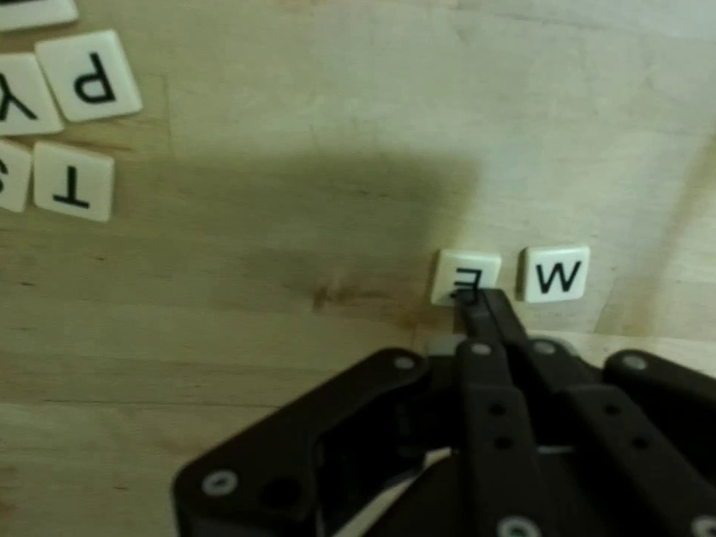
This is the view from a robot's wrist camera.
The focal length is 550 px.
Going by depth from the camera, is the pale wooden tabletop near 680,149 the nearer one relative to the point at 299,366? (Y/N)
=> Y
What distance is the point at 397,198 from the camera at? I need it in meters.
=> about 0.154m
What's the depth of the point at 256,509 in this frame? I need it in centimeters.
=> about 8.5cm
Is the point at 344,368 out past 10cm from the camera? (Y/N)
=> Y
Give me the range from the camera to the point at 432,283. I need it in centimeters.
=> about 17.0cm
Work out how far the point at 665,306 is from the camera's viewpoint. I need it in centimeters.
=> about 17.7cm
